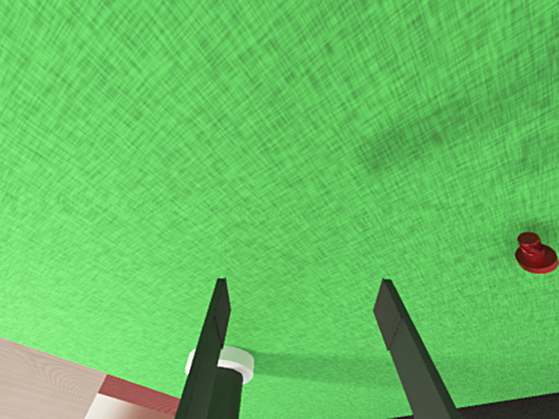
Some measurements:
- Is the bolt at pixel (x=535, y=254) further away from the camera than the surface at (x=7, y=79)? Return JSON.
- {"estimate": true}
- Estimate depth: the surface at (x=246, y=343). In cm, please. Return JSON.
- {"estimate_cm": 31}
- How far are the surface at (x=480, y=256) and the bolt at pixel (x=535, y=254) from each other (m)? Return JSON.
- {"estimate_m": 0.03}
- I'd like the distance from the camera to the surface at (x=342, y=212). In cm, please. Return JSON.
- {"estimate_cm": 18}
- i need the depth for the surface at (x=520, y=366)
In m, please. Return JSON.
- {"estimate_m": 0.34}
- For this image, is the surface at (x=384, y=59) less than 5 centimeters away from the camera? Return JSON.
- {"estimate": false}
